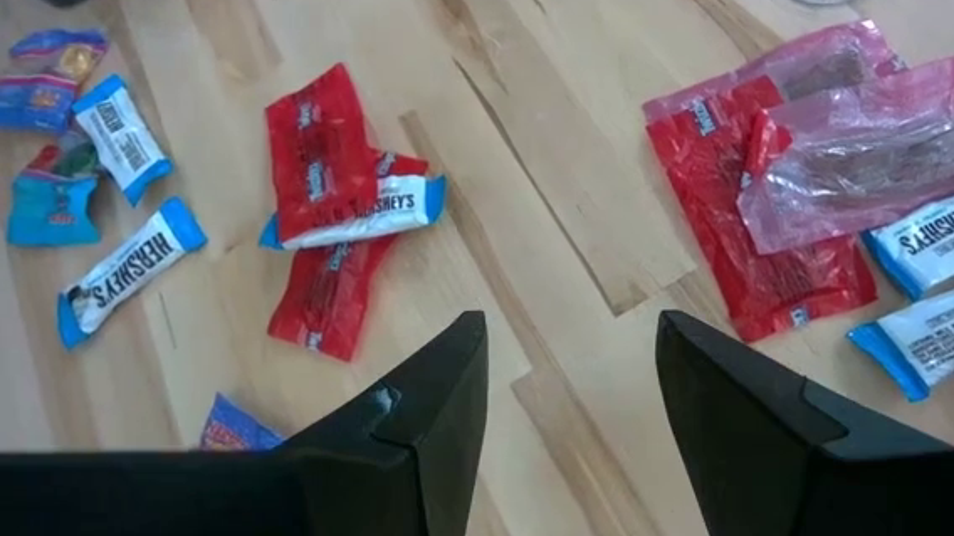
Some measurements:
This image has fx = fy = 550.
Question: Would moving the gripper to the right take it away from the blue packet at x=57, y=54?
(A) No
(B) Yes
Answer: B

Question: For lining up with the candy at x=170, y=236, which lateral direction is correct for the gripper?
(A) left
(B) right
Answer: A

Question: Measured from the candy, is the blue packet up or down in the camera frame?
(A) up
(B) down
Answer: A

